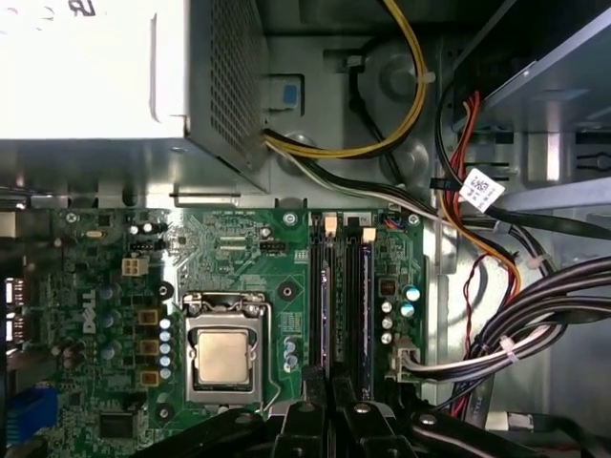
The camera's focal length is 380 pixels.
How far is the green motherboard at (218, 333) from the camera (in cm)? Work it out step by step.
True span ≈ 23.2 cm
Opposite edges: (37, 333), (422, 333)
Span in the image = 422 - 37 = 385 px
Distance = focal length · true span / span in the image = 380 · 23.2 / 385 = 22.9 cm
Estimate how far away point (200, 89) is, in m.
0.09
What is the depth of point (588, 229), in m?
0.15
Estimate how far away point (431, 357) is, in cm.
23.2
